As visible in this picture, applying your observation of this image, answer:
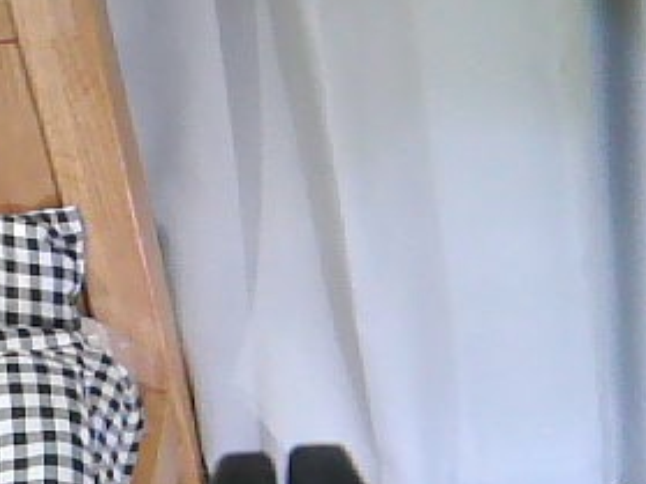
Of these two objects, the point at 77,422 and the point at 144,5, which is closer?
the point at 77,422

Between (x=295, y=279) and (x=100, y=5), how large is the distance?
316mm

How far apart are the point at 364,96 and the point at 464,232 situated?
17.0 centimetres

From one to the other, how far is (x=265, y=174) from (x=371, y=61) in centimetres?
15.2

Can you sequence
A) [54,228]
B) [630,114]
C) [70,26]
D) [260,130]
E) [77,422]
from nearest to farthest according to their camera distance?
[77,422] < [70,26] < [54,228] < [260,130] < [630,114]

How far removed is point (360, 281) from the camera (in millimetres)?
1036

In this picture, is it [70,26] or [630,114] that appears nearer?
[70,26]

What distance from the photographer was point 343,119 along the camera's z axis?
3.229ft

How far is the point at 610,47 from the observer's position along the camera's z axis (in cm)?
111.4

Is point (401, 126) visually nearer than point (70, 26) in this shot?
No

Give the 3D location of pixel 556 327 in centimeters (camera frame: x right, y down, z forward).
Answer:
(22.1, 8.1, 110.0)

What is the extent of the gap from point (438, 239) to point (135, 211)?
0.940ft

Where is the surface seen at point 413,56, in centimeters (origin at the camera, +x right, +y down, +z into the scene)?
(7.9, -16.2, 101.0)

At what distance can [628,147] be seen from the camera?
3.786ft

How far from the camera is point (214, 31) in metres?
1.03

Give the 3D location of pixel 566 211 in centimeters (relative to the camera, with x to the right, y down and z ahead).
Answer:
(22.1, -2.7, 105.8)

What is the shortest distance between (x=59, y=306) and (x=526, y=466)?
1.633 ft

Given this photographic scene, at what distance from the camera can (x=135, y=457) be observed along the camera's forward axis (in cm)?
94.1

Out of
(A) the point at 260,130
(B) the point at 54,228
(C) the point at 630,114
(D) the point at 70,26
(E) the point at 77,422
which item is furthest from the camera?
(C) the point at 630,114

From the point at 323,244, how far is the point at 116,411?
252 mm

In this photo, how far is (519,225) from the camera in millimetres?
1065

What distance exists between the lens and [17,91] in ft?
3.00

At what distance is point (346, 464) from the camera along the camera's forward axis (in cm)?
11.4
